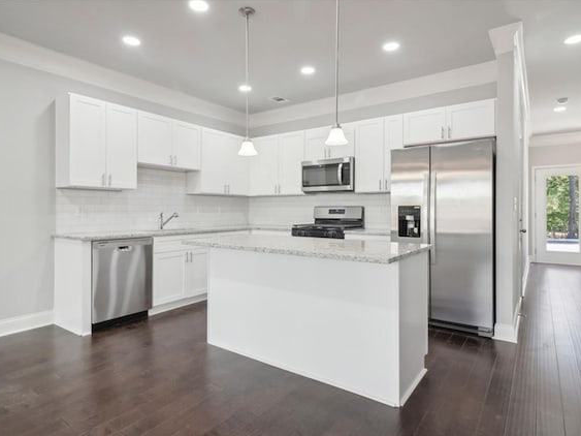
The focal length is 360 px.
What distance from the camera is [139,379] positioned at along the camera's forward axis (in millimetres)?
2458

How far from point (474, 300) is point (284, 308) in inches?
75.1

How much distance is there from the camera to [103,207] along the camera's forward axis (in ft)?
13.4

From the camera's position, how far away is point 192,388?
2.33 m

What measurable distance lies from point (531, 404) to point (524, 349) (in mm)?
1016

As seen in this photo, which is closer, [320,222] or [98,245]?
[98,245]

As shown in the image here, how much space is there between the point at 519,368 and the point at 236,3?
347 cm

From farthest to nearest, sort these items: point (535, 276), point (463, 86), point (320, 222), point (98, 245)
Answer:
point (535, 276)
point (320, 222)
point (463, 86)
point (98, 245)

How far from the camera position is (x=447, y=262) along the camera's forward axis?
137 inches

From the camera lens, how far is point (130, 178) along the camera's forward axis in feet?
13.1

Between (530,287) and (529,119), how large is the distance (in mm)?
2983

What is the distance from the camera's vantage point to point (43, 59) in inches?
140

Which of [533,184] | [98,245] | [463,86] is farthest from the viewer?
[533,184]

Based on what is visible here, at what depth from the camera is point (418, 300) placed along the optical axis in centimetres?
248

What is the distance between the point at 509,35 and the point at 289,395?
3.44m

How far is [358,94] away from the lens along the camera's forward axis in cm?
484

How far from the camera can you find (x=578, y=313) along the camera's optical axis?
13.5 feet

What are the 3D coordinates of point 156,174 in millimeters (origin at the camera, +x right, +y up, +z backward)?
(-1729, 565, -4631)

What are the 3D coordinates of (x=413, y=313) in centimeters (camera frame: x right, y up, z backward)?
(81, -63, -238)

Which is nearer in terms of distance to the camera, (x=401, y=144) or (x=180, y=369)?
(x=180, y=369)

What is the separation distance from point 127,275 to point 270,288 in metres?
1.84

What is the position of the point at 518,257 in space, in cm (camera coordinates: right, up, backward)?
(245, -43, -391)
